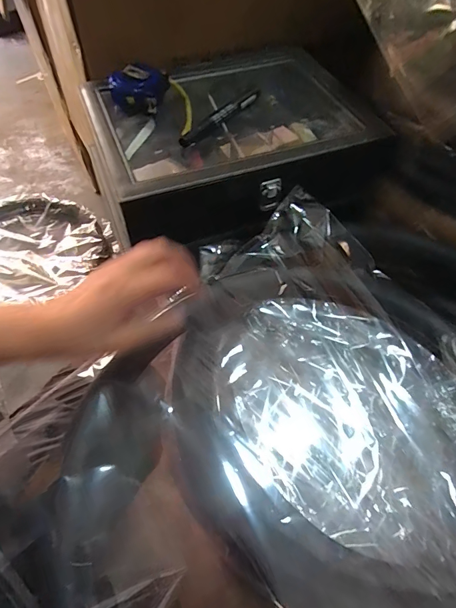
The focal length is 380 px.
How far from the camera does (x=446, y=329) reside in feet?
1.27

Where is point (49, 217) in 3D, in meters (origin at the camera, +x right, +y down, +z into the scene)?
(-0.478, -0.231, 1.022)

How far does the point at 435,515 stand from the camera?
0.33 m

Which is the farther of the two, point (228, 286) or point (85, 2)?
point (85, 2)

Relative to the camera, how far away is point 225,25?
1.826 feet

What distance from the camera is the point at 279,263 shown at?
41.7 centimetres

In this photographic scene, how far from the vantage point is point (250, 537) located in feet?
1.17

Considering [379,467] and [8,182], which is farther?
[8,182]

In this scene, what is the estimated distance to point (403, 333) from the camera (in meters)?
0.39

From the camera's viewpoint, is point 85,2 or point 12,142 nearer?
point 85,2

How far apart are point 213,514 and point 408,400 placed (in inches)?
8.66

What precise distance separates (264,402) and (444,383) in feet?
0.58

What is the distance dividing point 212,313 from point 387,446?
21.6cm

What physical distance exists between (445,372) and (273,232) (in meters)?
0.23

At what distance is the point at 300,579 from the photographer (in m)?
0.33

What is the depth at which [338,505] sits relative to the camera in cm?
36.0

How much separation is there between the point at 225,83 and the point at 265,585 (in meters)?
0.62

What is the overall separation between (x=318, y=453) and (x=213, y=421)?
111 mm

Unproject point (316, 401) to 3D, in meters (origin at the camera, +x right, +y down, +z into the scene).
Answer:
(0.092, 0.102, 0.398)

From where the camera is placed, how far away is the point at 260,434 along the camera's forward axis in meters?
0.39

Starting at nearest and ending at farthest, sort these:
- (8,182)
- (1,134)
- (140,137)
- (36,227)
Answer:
(140,137) < (36,227) < (8,182) < (1,134)

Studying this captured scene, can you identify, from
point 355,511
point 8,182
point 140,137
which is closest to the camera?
point 355,511

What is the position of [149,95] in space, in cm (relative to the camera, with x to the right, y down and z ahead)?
(-9.3, -24.5, 44.8)
